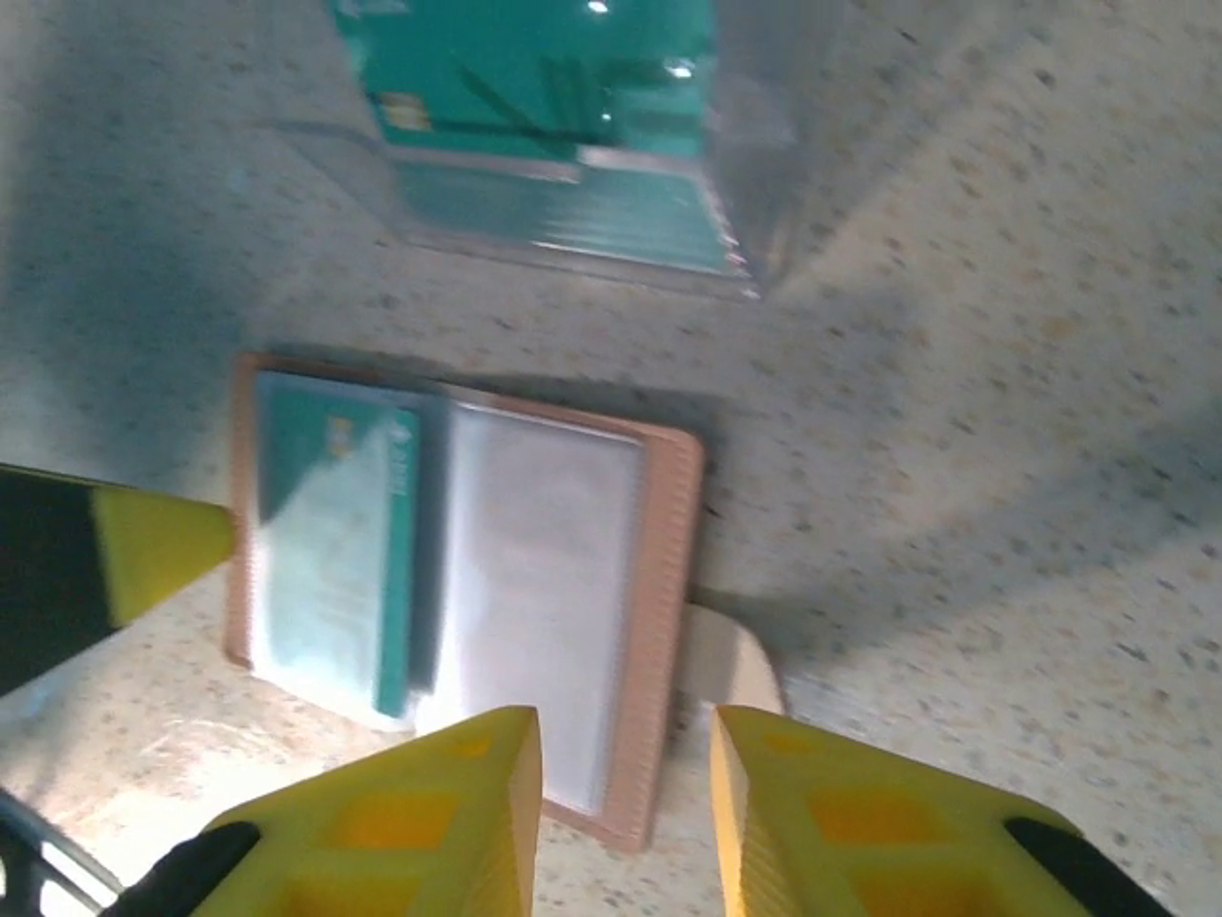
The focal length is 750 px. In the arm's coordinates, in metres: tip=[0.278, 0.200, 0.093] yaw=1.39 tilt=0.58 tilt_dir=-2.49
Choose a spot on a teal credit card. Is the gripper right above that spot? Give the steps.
Teal credit card: pixel (337, 440)
Spot straight below the gripper: (785, 590)
Error right in the image ≈ -0.119 m
Error up in the image ≈ 0.034 m
Image right, in the arm's axes = (cos(yaw), sin(yaw)) = (cos(1.39), sin(1.39)) = (0.180, 0.984)
Image up, in the arm's axes = (-sin(yaw), cos(yaw)) = (-0.984, 0.180)
Move = error right × image right + error up × image up = -0.119 × (0.180, 0.984) + 0.034 × (-0.984, 0.180) = (-0.055, -0.111) m
Target = tip + move = (0.278, 0.200) + (-0.055, -0.111) = (0.223, 0.089) m
Length of the move = √((-0.055)² + (-0.111)²) = 0.124 m
Lined up (within 0.02 m)? 0.124 ≥ 0.02, so no
